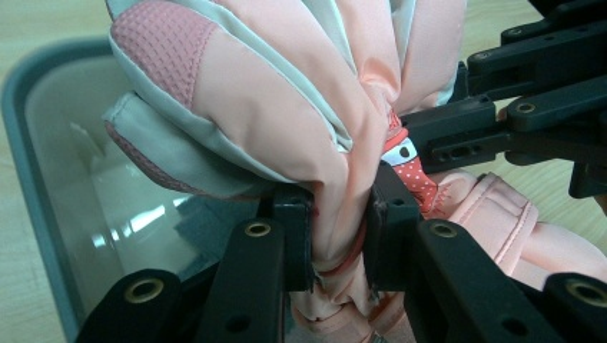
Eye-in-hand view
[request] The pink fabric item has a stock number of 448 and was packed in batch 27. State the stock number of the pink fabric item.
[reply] The pink fabric item's stock number is 448.
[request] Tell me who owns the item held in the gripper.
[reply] Can't tell from the photo.
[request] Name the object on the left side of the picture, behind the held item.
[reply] It is a plastic bin with a grey-blue rim.
[request] Which one is closer to the lens, point [543, 73] or point [435, 140], in this image?
[reply] In the comparison between point [543, 73] and point [435, 140], the closer to the camera is point [435, 140].
[request] Need the camera-distance difference: point [15, 276] minus point [182, 146].
[reply] With point [182, 146] set to zero depth, point [15, 276] sits at 106 millimetres.
[request] Camera-to-point [404, 83] range?
[reply] Relative to the camera, point [404, 83] sits at a depth of 92 millimetres.
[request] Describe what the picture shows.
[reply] Black gripper jaws pinch a pink and pale grey padded fabric item, which looks like a glove, beside a plastic bin on a light wood-look surface, with another black mechanical arm or gripper at the right.
[request] Tell me whether the bin located at [43, 143] is closer to the camera than point [402, 97]. Answer yes or no.
[reply] No.
